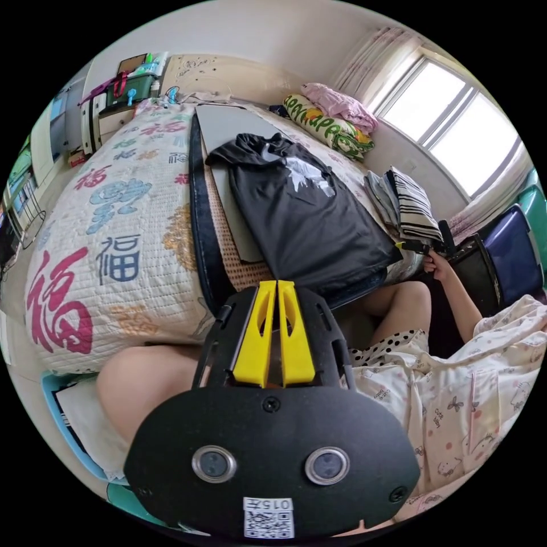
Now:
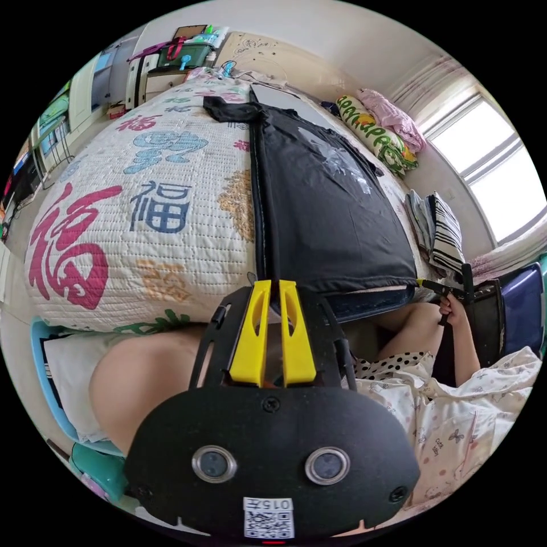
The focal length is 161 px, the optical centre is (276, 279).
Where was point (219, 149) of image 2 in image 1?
[162, 189]
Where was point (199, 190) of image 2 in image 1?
[146, 235]
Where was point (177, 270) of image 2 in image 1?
[140, 309]
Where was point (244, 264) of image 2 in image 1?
[192, 291]
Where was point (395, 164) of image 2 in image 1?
[351, 150]
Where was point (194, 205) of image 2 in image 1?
[143, 251]
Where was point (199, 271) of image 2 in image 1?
[158, 306]
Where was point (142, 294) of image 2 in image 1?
[121, 334]
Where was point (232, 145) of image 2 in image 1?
[173, 181]
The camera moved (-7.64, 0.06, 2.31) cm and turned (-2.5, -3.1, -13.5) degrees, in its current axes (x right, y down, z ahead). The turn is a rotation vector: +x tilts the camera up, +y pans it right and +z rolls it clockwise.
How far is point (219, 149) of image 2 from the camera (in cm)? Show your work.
Match in image 1: (162, 189)
Lens distortion: too large to triangulate
Depth by eye ≈ 27.8 cm
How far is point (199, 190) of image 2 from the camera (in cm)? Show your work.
Match in image 1: (146, 235)
Lens distortion: too large to triangulate
Depth by eye ≈ 21.7 cm
